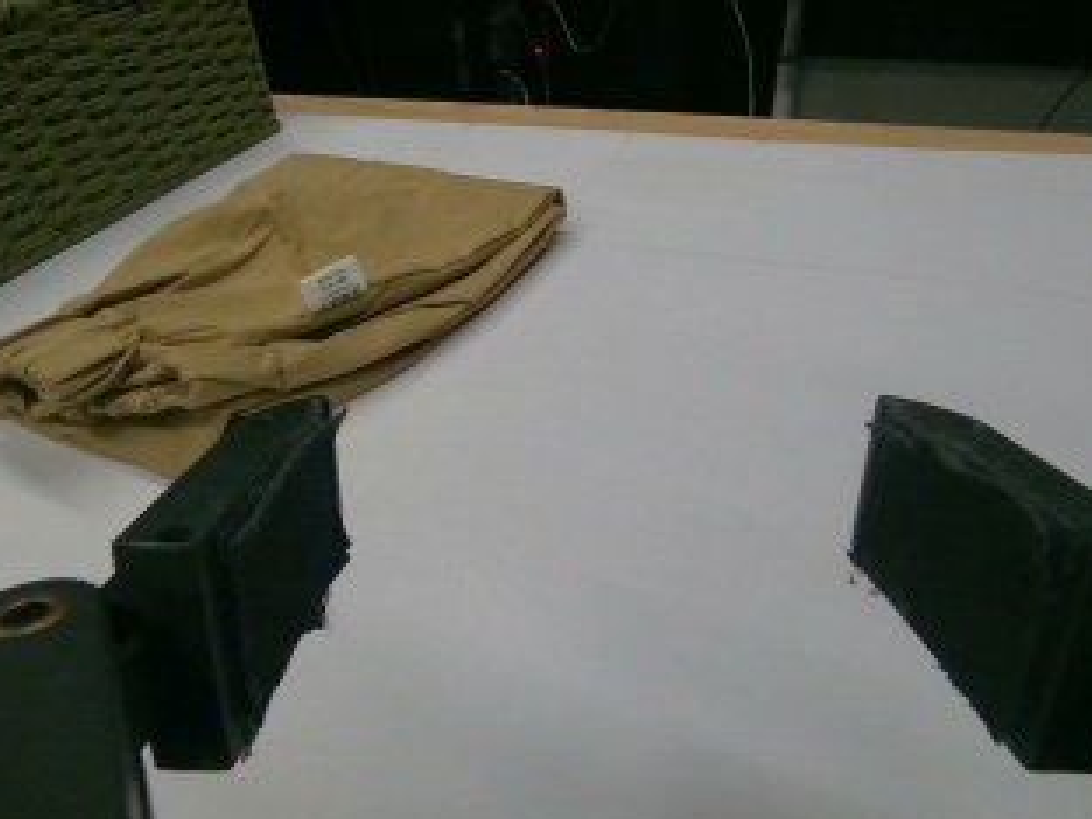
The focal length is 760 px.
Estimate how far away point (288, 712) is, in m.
0.187
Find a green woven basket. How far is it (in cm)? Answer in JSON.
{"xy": [5, 117], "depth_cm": 37.2}
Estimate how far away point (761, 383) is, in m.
0.275
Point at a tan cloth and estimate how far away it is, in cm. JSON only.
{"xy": [190, 341], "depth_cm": 26.7}
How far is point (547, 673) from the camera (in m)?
0.191
